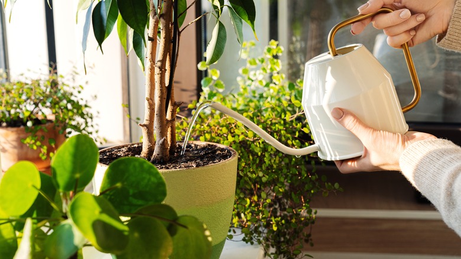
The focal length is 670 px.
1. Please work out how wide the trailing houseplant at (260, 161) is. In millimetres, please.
231
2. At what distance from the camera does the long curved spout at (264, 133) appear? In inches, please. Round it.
37
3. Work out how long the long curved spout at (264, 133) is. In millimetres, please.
159
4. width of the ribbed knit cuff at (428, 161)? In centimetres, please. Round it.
8
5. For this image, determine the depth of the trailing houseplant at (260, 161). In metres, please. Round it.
1.16
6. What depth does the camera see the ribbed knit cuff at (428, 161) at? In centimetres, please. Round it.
91
